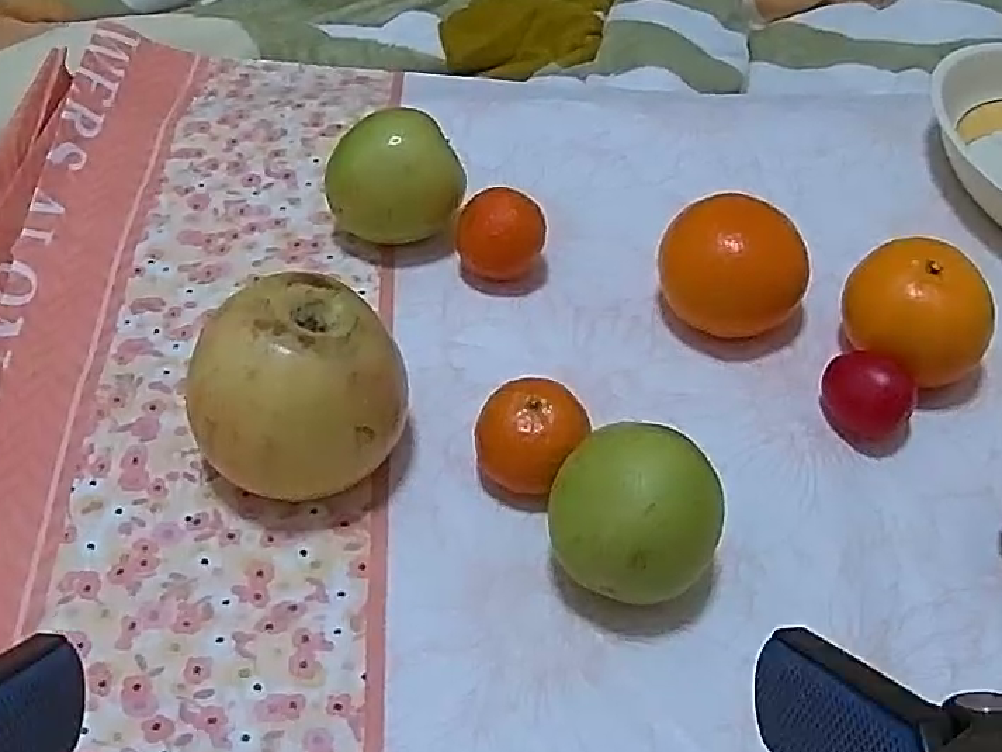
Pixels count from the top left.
If the small red fruit at pixel (x=866, y=391) must end up exactly halfway across the photo, which way does it travel, left or right? Left.
Would pushing the round green apple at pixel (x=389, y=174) to the left, as seen from the camera, move it toward the small red fruit at pixel (x=866, y=391)? No.
If pixels are streamed from the bottom row upward, does the round green apple arrive before the small red fruit at pixel (x=866, y=391)? No.
Which is nearer to bumping into the bottom border of the picture: the round green apple or the small red fruit at pixel (x=866, y=391)? The small red fruit.
